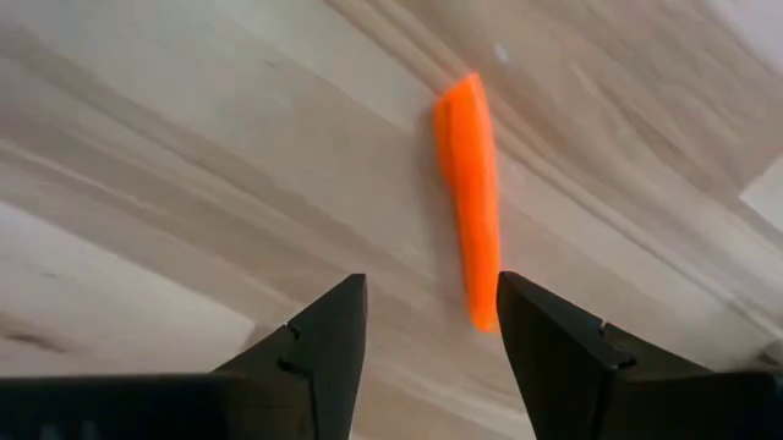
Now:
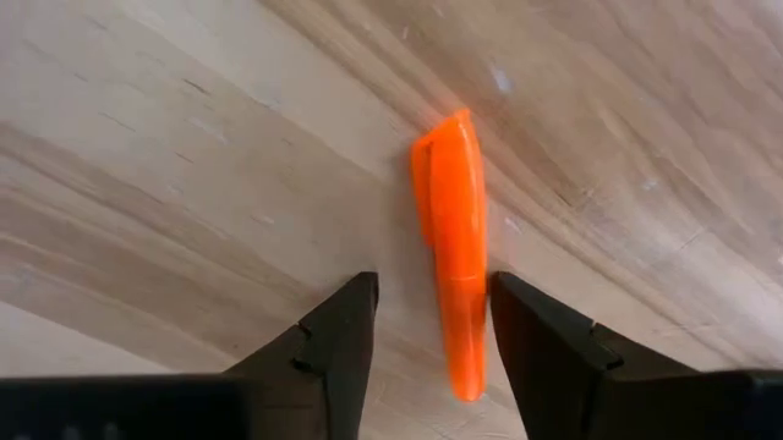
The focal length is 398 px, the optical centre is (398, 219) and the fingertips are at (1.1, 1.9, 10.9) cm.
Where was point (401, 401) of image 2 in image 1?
[429, 336]
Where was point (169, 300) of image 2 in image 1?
[246, 249]
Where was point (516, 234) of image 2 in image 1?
[521, 179]
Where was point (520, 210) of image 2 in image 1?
[523, 159]
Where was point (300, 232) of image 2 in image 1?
[347, 183]
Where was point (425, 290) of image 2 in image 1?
[448, 230]
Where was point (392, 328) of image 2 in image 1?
[419, 267]
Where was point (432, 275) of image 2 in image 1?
[453, 219]
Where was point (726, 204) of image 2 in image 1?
[685, 147]
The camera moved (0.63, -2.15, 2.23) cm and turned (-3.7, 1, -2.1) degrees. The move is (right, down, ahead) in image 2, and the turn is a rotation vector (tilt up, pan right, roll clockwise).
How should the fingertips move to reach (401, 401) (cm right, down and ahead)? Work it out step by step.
Match in image 1: (429, 336)
Lens distortion: small
Corrected for the turn = (429, 336) rotated by (3.7, -1, 2.1) degrees = (418, 309)
Parallax in y = 309 − 401 = -92 px
Pixels from centre = 309 − 219 = 90 px
Depth = (focal length × move down − pixels from centre × move ahead) ÷ parallax = (398 × (-2.15) − 90 × 2.23) ÷ (-92) = (-855.7 − 200.7) ÷ (-92) = -1056.4 ÷ (-92) = 11.5 cm
Right of the camera = (x − centre x) × depth ÷ focal length = (401 − 398) × 11.5 ÷ 398 = 0.1 cm
Down from the camera = (y − centre y) × depth ÷ focal length = (401 − 219) × 11.5 ÷ 398 = 5.3 cm
Offset = (right, down, depth) − fingertips = (0.1, 5.3, 11.5) − (1.1, 1.9, 10.9) = (-1.0, 3.4, 0.6) cm
Between the fingers? no
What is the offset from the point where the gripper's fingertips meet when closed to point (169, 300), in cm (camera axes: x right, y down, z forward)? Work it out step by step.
Match in image 1: (246, 249)
Lens distortion: small
Corrected for the turn = (246, 249) rotated by (3.7, -1, 2.1) degrees = (238, 218)
Parallax in y = 218 − 300 = -82 px
Pixels from centre = 218 − 219 = -1 px
Depth = (focal length × move down − pixels from centre × move ahead) ÷ parallax = (398 × (-2.15) − (-1) × 2.23) ÷ (-82) = (-855.7 − (-2.23)) ÷ (-82) = -853.47 ÷ (-82) = 10.4 cm
Right of the camera = (x − centre x) × depth ÷ focal length = (169 − 398) × 10.4 ÷ 398 = -6.0 cm
Down from the camera = (y − centre y) × depth ÷ focal length = (300 − 219) × 10.4 ÷ 398 = 2.1 cm
Offset = (right, down, depth) − fingertips = (-6.0, 2.1, 10.4) − (1.1, 1.9, 10.9) = (-7.1, 0.2, -0.5) cm
Between the fingers? no
